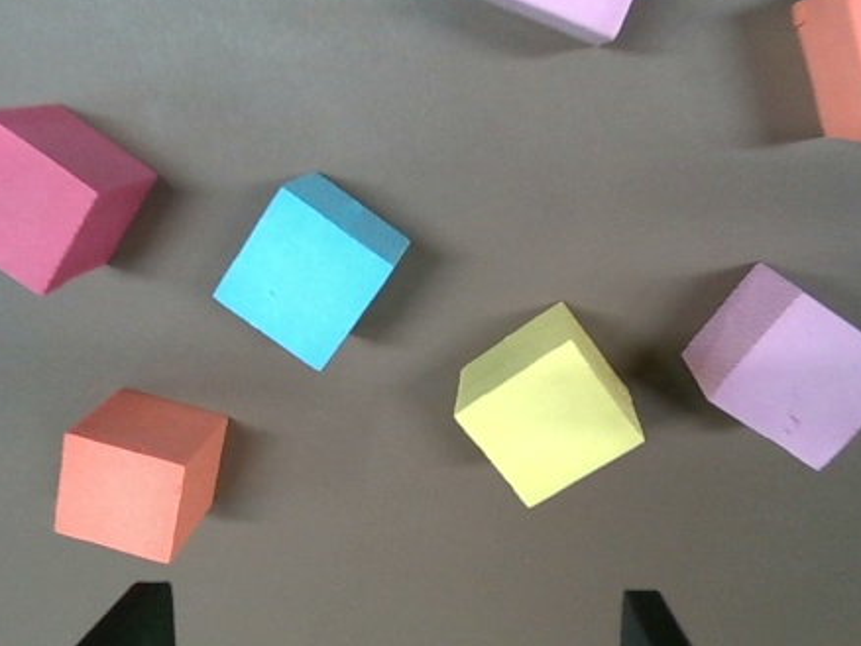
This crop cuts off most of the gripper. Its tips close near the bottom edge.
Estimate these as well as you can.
Lateral offset, tool tip to the orange block at (140, 474)? Tell me briefly.
Answer: Approximately 140 mm left.
Give the lateral move that would center the gripper on the red block at (38, 193). Tell me briefly.
Answer: Maybe 167 mm left.
Horizontally speaking, is the lilac-pink block at (795, 364) right of the tool tip? Answer yes or no.
Answer: Yes
Where's the light blue block at (311, 269) relative to you, gripper frame, all three ways? Reply in plain English.
Answer: To get to the light blue block at (311, 269): 49 mm left, 78 mm up and 174 mm forward.
Determine the displacement, expressed in the gripper frame, that brings the fingertips to the yellow block at (549, 403). Answer in a sentence.
Answer: The fingertips need to go 56 mm right, 19 mm up and 178 mm forward.
